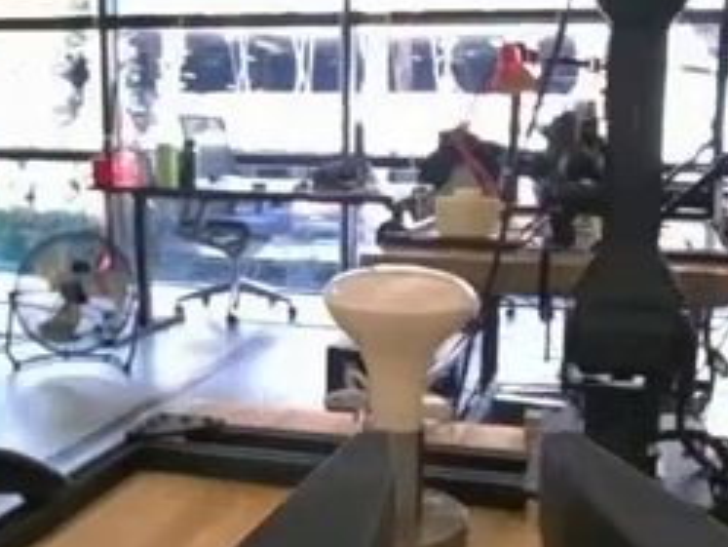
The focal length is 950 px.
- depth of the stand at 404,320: 56.7 centimetres.
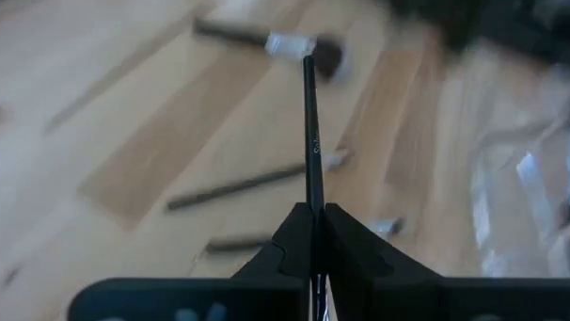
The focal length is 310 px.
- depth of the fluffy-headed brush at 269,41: 30.1 centimetres.
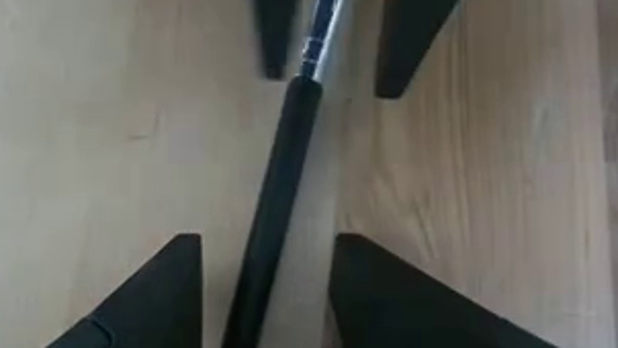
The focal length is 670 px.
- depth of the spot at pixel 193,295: 8.5 centimetres.
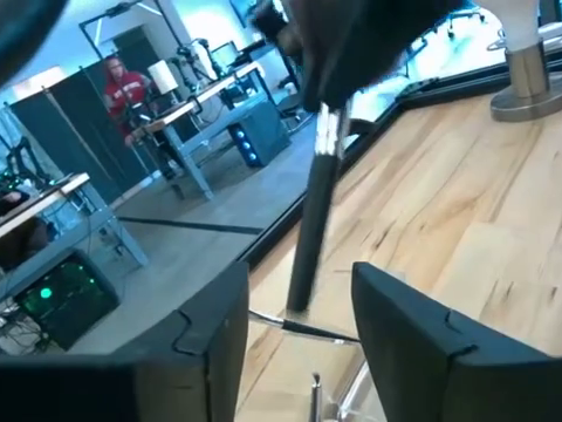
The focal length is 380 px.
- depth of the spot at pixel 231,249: 260.1 centimetres.
